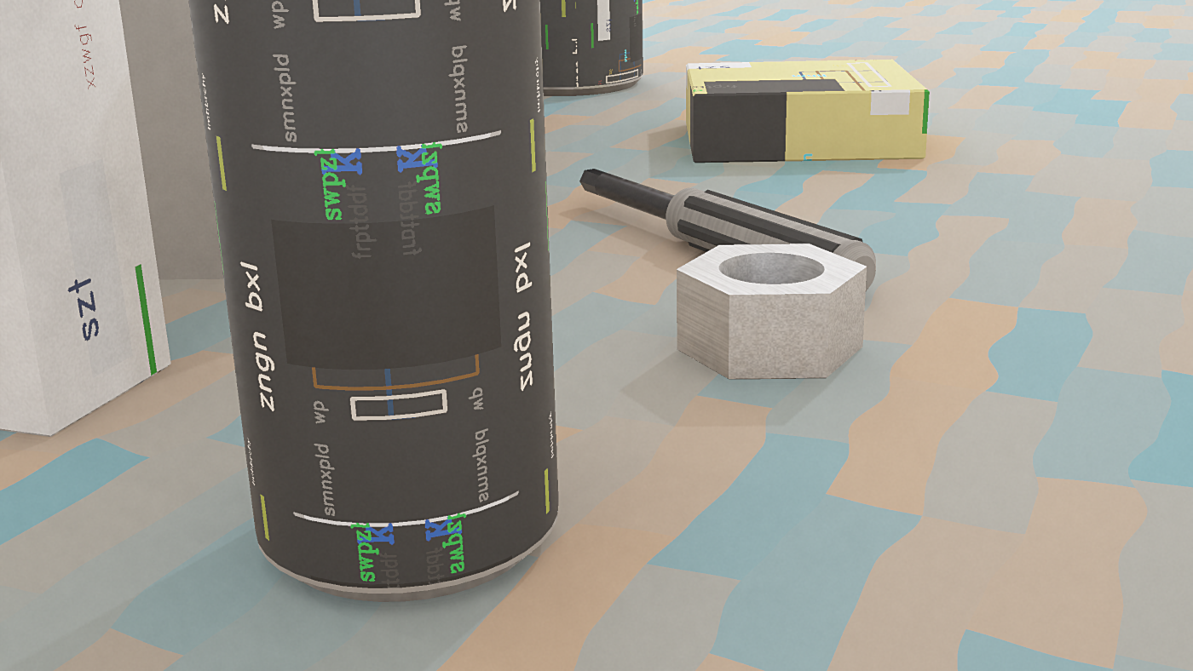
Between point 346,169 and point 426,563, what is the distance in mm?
64

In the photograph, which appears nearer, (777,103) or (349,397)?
(349,397)

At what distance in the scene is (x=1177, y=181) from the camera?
46.5 cm

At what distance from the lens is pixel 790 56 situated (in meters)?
0.742

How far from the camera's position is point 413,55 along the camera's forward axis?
0.187 metres

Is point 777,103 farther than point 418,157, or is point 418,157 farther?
point 777,103

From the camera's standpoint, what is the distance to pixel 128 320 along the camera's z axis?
305 millimetres

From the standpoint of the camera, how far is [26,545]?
241 millimetres

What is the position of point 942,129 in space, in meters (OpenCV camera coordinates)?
(0.142, -0.084, 0.553)

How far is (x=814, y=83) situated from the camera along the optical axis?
514mm

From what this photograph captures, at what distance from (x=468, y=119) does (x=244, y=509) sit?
0.322 ft

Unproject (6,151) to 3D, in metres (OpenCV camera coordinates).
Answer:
(-0.116, -0.036, 0.265)

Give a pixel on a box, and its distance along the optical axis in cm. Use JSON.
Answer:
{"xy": [804, 111], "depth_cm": 49.9}

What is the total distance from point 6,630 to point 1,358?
8.4 cm

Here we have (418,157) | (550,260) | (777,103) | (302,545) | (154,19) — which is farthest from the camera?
(777,103)

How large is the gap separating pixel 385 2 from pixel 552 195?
0.932 feet

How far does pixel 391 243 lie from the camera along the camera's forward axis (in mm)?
195

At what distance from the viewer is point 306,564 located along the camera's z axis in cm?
21.7
